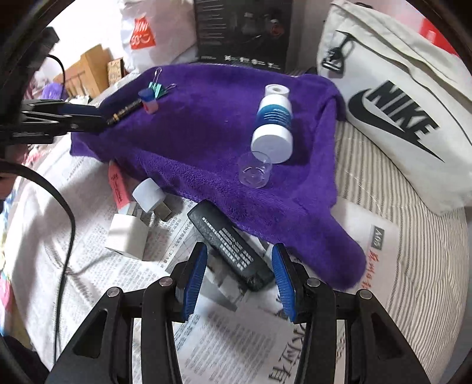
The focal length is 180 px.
The purple towel @ 189,146 is the destination. Which way should the white lid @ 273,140 be pushed: left or right?
A: right
B: left
B
When the white cap @ 273,88 is moved to the purple towel @ 189,146, does it go right or left in the photo?
A: left
B: right
A
Which is it in the photo: is the purple towel @ 189,146 up or down from the white cap @ 273,88?
A: up
B: down
B
Is the white lid more than 2.4 inches in width?
A: Yes
B: No
B
